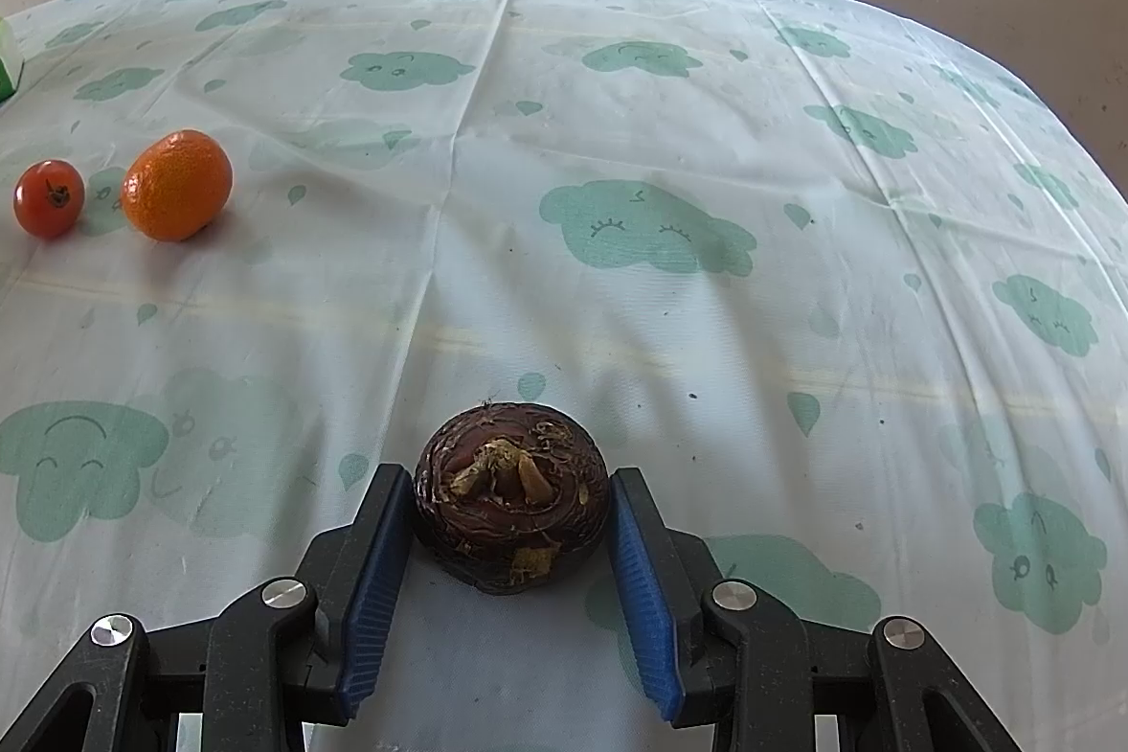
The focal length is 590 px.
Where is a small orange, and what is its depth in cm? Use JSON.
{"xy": [175, 189], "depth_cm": 16.4}
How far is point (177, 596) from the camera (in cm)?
10.8
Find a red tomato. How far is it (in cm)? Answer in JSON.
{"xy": [48, 193], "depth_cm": 17.1}
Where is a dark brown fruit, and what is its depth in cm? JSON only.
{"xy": [510, 487], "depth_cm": 10.6}
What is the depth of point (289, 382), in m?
0.146
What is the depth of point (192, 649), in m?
0.067
